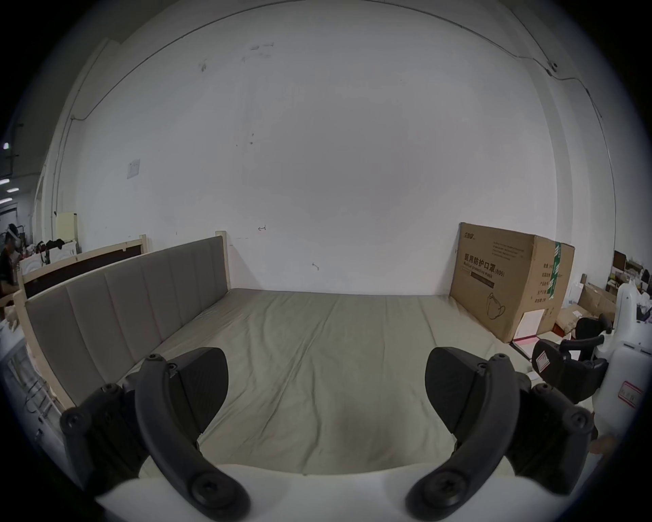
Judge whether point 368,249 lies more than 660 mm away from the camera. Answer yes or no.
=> yes
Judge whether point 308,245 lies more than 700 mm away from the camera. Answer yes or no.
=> yes
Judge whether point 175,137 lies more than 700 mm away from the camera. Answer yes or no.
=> yes
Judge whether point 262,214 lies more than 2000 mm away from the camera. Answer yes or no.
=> no
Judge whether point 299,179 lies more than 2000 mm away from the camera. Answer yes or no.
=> no
